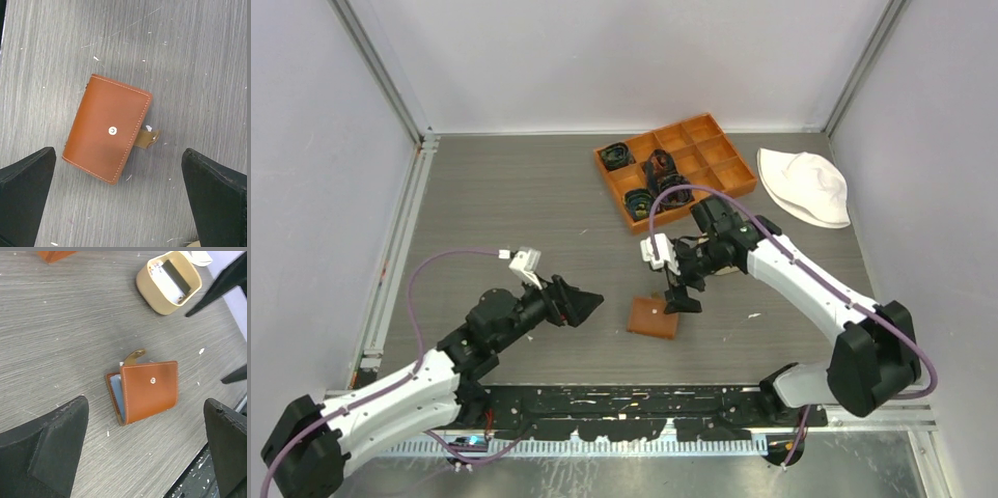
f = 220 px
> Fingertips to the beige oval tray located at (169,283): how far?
39.8 cm.
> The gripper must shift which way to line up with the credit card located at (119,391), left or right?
Left.
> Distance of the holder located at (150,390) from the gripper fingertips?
15.9 cm.
